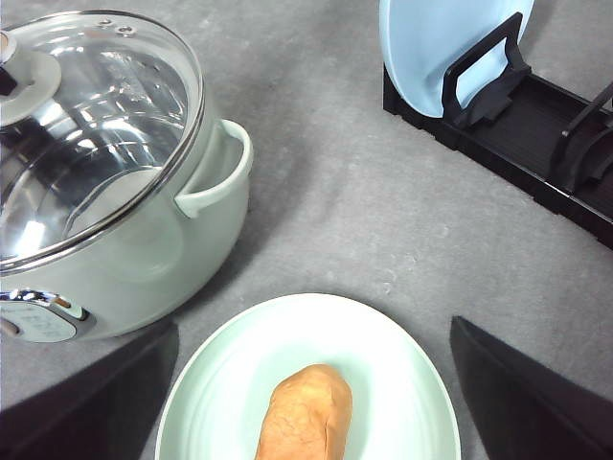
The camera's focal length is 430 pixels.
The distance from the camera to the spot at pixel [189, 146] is 28.6 cm.
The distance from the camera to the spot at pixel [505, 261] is 35.9 cm.
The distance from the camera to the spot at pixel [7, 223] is 38.3 cm.
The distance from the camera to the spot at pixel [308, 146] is 45.3 cm.
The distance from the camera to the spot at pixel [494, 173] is 40.4 cm.
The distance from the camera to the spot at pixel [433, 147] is 43.0 cm.
